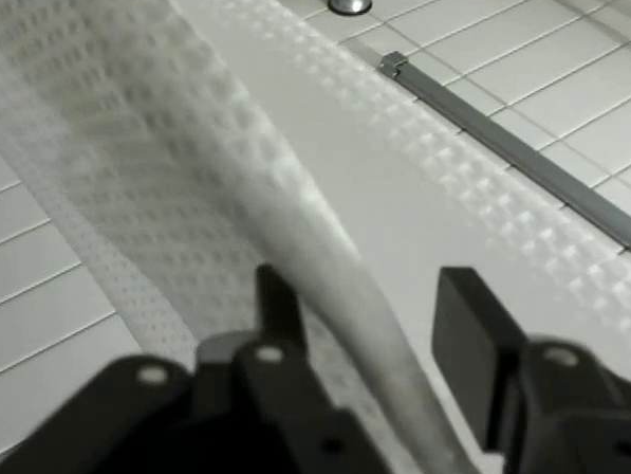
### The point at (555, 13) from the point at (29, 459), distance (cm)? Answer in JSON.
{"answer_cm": 111.7}

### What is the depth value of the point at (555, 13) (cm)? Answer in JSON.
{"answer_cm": 109.8}

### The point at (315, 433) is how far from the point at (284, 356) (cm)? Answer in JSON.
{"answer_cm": 2.8}

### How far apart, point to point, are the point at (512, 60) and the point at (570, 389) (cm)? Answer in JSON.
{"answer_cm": 95.6}

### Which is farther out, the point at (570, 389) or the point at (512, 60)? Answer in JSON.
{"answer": "point at (512, 60)"}

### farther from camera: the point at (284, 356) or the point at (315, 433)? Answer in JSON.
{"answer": "point at (284, 356)"}

